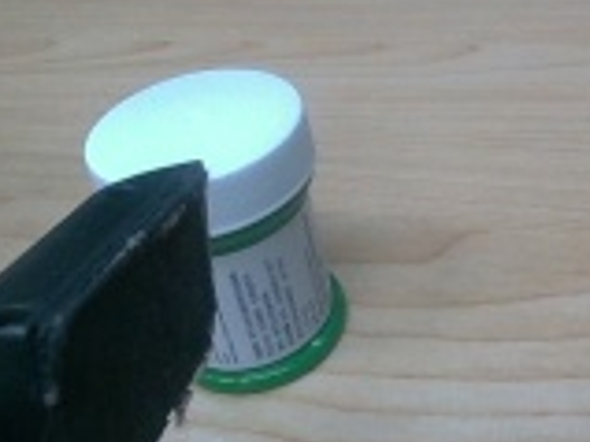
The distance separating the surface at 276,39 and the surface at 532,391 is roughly 18.5 centimetres.
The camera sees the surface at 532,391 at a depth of 15.6 centimetres.
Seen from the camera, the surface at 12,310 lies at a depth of 6.9 centimetres.
